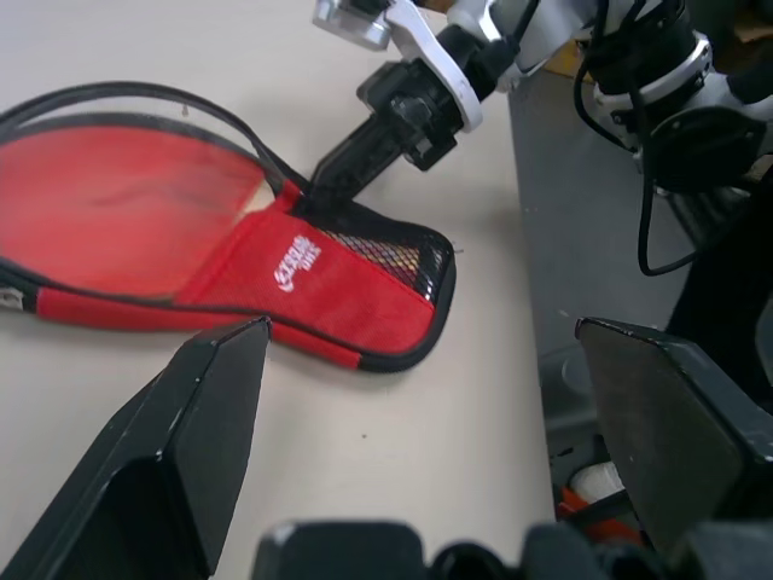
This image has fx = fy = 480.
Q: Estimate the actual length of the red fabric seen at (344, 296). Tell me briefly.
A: About 0.114 m, I think.
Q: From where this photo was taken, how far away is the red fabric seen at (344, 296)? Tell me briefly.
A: That's 0.238 m.
